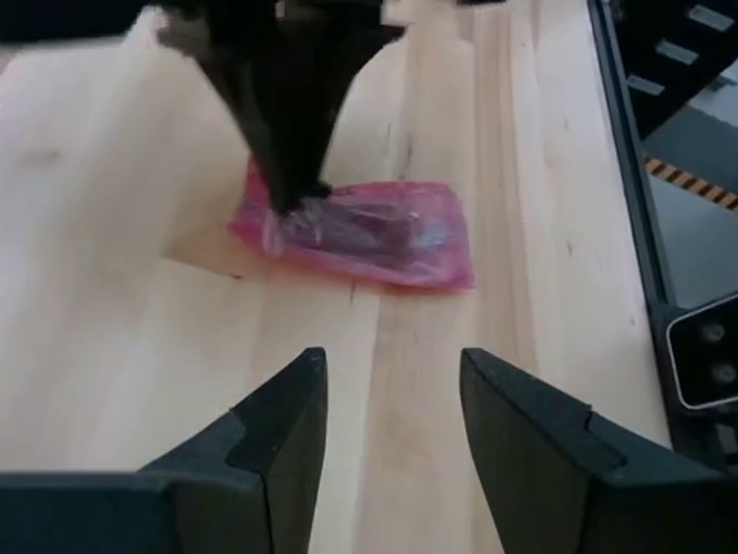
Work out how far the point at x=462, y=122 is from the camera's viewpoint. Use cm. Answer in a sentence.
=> From the viewpoint of this photo, the point at x=462, y=122 is 28.0 cm away.
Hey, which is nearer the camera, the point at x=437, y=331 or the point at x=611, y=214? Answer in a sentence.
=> Measured from the camera, the closer of the point at x=437, y=331 and the point at x=611, y=214 is the point at x=437, y=331.
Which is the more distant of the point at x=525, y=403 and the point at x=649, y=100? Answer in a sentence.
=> Looking at the point at x=525, y=403 and the point at x=649, y=100, the one further back is the point at x=649, y=100.
